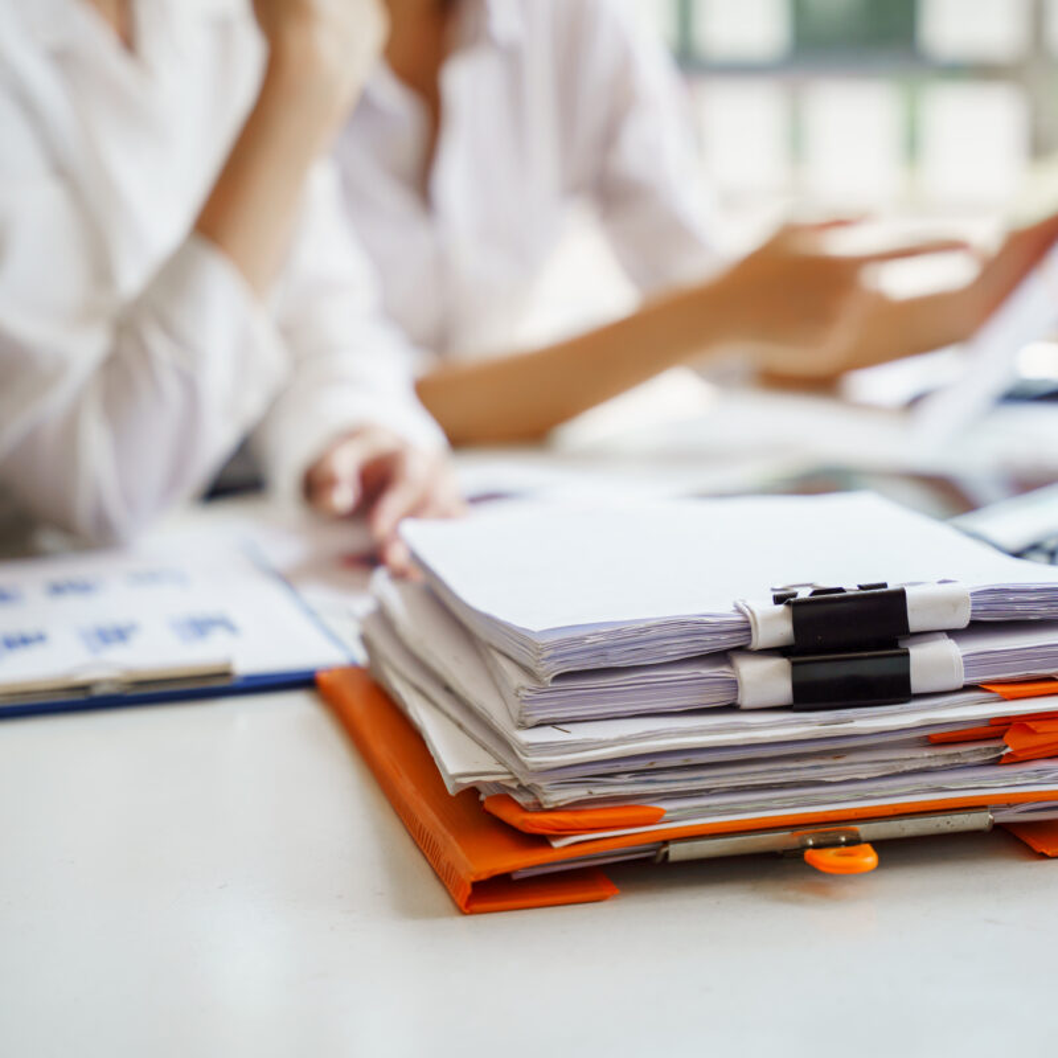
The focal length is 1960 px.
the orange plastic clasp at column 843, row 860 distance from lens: 66.8 centimetres.
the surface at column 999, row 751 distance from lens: 69.0 centimetres.
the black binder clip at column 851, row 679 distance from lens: 67.7 centimetres.
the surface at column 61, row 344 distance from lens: 100.2 centimetres.
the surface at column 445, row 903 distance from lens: 66.4 centimetres.
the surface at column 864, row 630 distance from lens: 68.0 centimetres.
